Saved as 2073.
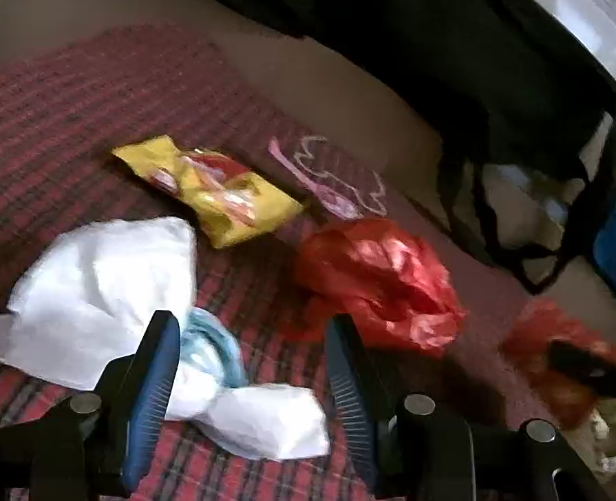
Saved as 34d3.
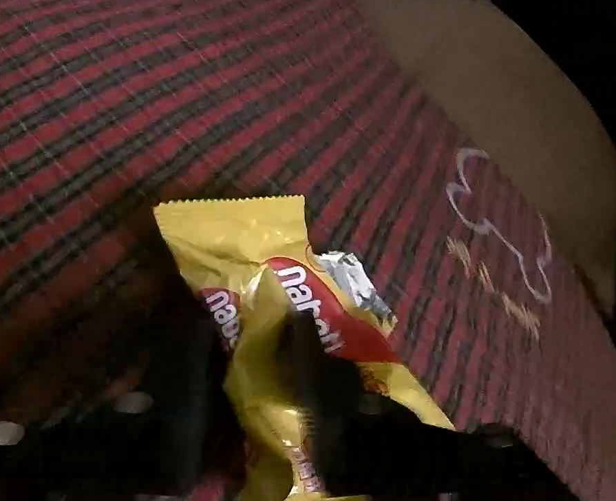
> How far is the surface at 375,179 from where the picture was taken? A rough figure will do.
208 millimetres, roughly.
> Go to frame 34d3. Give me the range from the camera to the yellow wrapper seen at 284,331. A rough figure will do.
Roughly 110 millimetres.
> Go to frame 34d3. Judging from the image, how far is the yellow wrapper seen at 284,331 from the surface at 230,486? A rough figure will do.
Close to 46 millimetres.
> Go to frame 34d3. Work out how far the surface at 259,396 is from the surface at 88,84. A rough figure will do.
Looks like 133 millimetres.
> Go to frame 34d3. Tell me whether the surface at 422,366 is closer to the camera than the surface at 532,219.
yes
